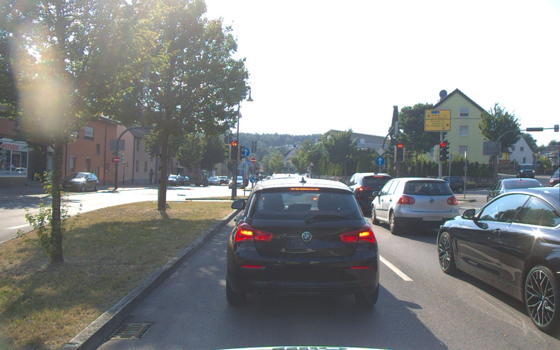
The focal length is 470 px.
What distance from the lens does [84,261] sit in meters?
7.28

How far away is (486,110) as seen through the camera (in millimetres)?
59012

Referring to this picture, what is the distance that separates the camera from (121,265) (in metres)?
7.11

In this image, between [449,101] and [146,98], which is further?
[449,101]

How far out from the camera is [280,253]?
190 inches

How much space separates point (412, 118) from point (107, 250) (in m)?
48.7

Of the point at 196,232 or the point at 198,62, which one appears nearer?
the point at 196,232

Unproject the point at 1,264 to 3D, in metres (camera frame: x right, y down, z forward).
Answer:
(-4.22, 1.31, 7.02)

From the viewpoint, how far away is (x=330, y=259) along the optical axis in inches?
190

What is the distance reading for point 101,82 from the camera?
250 inches

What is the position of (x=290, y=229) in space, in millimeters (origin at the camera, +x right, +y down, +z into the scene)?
(65, 558, 4817)

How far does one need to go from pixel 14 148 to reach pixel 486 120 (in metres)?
51.1

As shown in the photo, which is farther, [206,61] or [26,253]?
[206,61]

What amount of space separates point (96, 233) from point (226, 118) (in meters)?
7.27

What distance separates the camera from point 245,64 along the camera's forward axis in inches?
670

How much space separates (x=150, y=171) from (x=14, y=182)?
32954 millimetres

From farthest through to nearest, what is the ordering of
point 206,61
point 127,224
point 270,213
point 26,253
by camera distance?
1. point 206,61
2. point 127,224
3. point 26,253
4. point 270,213

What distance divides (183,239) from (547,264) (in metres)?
7.16

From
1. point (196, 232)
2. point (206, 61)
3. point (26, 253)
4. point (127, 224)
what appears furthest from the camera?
point (206, 61)

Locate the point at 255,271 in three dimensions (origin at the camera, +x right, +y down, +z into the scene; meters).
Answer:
(-0.30, 0.96, 4.80)

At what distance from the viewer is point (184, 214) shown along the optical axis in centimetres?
1644

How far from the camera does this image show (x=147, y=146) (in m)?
61.1

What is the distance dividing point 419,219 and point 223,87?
7.90 m
